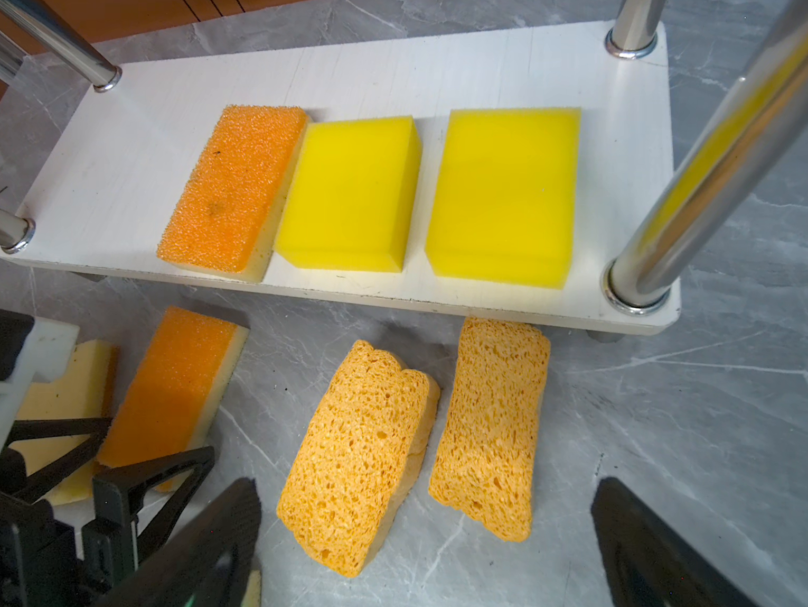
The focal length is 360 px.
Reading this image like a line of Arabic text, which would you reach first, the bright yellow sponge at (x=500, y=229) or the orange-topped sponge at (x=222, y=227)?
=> the bright yellow sponge
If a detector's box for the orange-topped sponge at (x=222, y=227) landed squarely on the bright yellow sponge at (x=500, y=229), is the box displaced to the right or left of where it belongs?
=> right
